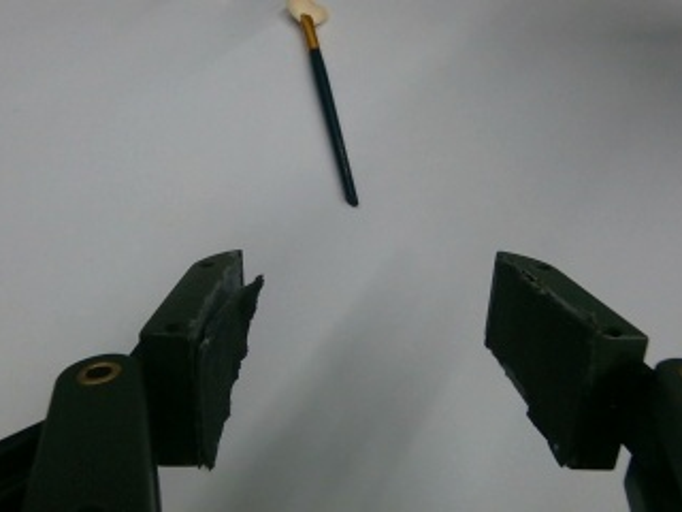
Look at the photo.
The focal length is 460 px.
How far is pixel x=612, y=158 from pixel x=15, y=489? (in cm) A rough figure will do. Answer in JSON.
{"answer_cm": 28}
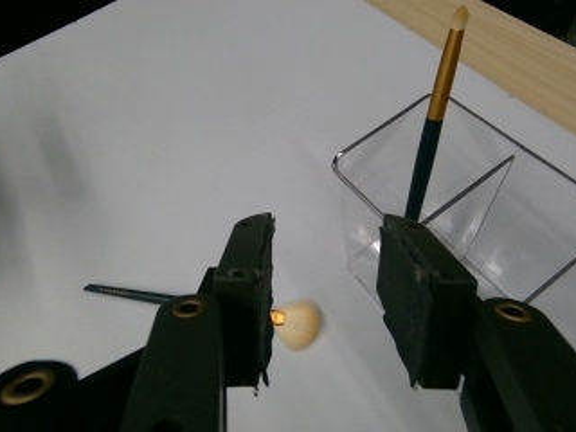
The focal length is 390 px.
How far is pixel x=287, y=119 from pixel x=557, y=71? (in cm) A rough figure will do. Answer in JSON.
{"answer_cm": 23}
